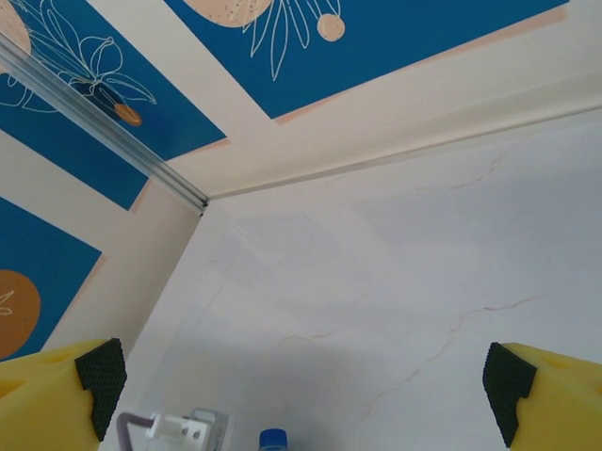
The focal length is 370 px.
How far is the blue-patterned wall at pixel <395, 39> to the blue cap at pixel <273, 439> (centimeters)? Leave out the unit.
47.2
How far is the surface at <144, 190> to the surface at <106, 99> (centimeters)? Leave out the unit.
22.0
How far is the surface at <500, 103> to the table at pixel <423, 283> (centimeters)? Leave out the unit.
25.0
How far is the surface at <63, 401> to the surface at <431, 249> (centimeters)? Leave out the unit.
42.5
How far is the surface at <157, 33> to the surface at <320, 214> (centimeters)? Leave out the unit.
37.1
